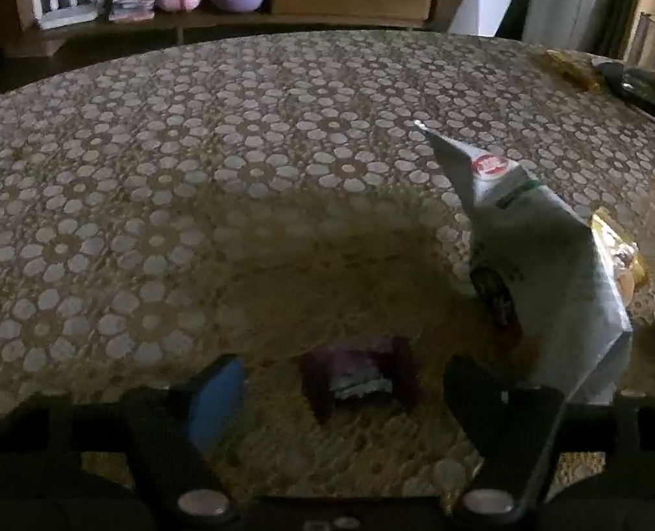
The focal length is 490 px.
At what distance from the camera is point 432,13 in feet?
4.53

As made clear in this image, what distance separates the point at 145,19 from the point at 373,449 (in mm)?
1518

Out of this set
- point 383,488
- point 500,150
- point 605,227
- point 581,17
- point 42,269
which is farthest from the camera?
point 581,17

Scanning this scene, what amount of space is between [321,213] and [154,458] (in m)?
0.17

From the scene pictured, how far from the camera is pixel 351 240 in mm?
219

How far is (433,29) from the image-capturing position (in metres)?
1.47

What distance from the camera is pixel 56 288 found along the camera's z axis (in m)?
0.19

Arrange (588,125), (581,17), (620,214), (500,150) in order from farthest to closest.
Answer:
1. (581,17)
2. (588,125)
3. (500,150)
4. (620,214)

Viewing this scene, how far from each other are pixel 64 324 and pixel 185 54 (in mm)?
261

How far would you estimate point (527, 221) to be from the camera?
153 mm

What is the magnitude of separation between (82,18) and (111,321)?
1569 millimetres

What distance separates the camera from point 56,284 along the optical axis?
0.19 m

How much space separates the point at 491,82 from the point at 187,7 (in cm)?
126.6

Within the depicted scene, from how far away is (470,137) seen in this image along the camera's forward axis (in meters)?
0.29

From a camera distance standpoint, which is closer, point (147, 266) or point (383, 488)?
point (383, 488)

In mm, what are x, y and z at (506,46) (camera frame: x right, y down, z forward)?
(178, -219, 426)

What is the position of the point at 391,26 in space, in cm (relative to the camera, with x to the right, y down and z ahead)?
(19.7, -75.3, 138.7)

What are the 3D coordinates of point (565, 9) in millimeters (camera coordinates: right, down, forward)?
(782, -848, 1301)

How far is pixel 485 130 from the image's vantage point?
0.30 m

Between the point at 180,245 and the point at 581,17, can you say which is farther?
the point at 581,17

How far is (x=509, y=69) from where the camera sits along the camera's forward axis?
1.252 feet

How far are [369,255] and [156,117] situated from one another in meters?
0.17

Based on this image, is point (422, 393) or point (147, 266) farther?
point (147, 266)
